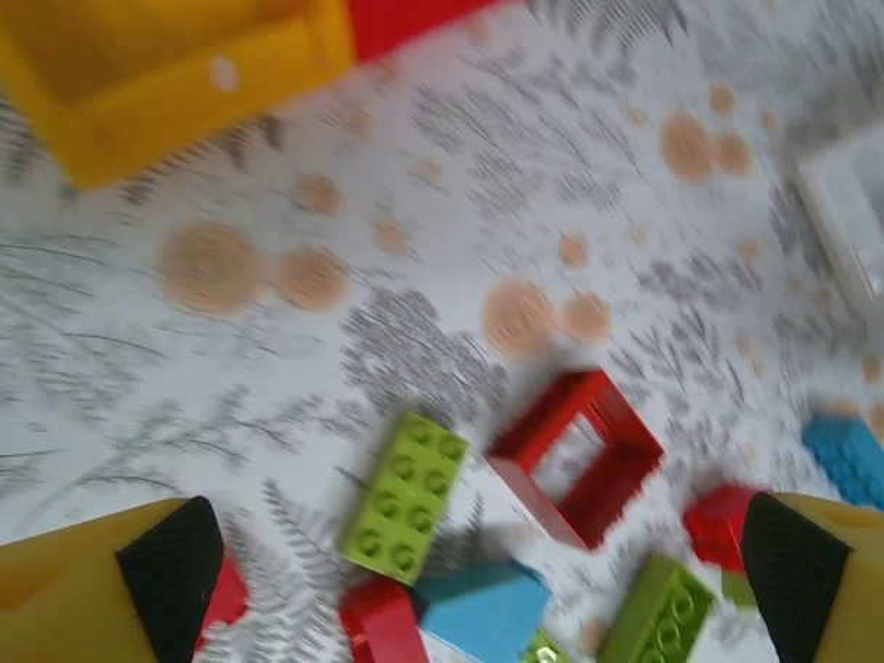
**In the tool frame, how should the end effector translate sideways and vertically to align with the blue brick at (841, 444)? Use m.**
0.223m to the right, 0.148m down

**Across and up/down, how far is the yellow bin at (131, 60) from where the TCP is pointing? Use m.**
0.144m to the left, 0.065m up

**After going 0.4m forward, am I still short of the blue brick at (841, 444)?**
no

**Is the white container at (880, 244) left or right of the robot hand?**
right

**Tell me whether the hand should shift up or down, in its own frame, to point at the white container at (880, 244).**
down

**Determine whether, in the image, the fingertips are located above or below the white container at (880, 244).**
below

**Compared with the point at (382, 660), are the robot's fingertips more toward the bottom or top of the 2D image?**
top

